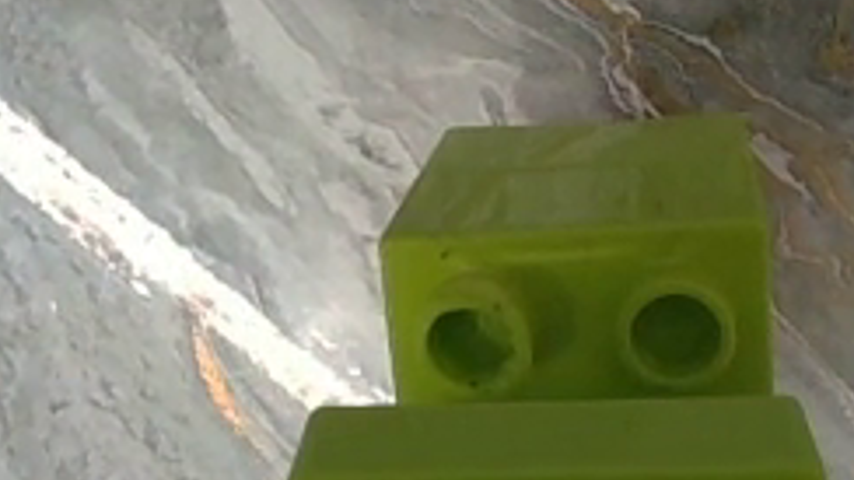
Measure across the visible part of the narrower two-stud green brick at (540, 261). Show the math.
Real span ≈ 2.9 cm
Edges: (383, 267), (771, 254)
Span in the image = √((771 − 383)² + (267 − 254)²) = 388 px
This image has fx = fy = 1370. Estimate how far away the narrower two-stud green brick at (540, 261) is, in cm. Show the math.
Distance = focal length × real span / span in the image = 1370 × 2.9 / 388 = 10.2 cm
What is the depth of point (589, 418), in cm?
8.3
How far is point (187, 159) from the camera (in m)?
0.191
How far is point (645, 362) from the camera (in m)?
0.102
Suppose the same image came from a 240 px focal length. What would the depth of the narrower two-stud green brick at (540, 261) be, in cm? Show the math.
Distance = focal length × real span / span in the image = 240 × 2.9 / 388 = 1.8 cm
